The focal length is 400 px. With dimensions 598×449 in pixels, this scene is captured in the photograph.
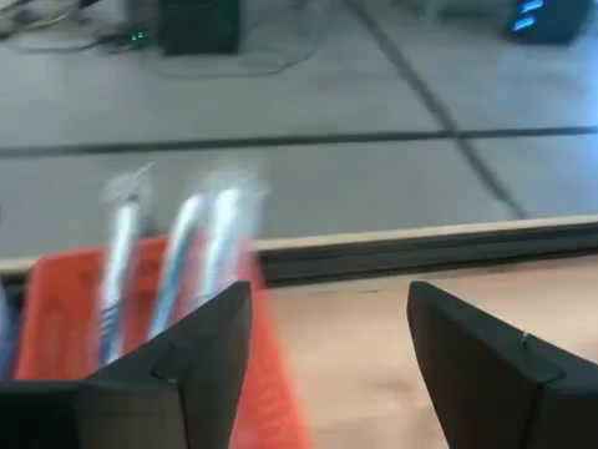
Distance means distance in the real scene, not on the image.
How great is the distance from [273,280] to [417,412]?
0.406ft

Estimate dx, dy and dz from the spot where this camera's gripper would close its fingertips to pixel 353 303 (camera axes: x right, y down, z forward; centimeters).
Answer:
(2.7, 3.5, 17.0)

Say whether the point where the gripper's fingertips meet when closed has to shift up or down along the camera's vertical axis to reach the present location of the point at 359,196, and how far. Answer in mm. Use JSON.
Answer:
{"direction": "up", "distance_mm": 141}

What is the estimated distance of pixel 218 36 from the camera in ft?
8.494

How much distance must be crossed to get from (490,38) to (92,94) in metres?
2.932

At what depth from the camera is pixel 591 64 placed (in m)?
2.946

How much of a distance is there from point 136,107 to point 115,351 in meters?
2.185

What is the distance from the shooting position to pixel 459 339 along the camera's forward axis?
0.257ft

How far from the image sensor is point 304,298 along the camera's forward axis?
0.916 feet

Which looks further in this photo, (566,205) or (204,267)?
(566,205)

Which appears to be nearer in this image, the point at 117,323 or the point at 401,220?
the point at 117,323

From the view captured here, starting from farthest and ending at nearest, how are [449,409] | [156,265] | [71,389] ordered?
[156,265] → [449,409] → [71,389]

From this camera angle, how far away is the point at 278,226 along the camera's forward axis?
5.183 feet

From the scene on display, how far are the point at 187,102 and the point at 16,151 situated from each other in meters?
0.838

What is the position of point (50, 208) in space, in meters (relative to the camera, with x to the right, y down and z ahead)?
(-0.962, -0.060, 1.555)

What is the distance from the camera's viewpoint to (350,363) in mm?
248

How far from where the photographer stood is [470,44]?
3.061 metres

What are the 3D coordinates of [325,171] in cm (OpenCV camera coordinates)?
(12.3, -24.3, 185.9)

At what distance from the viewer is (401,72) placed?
264.6 cm

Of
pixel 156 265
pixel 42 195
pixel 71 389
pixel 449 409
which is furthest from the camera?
pixel 42 195

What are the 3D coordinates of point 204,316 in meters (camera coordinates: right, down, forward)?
(-0.019, 0.018, 0.080)

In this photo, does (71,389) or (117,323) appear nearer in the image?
(71,389)

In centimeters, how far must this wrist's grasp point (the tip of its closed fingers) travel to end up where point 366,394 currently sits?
15.2

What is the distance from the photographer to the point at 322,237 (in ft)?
1.009

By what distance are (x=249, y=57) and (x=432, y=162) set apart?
55.90 inches

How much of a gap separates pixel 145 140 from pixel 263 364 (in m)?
1.929

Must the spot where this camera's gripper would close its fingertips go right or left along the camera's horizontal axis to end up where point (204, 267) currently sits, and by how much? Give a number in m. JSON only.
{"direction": "left", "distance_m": 0.061}
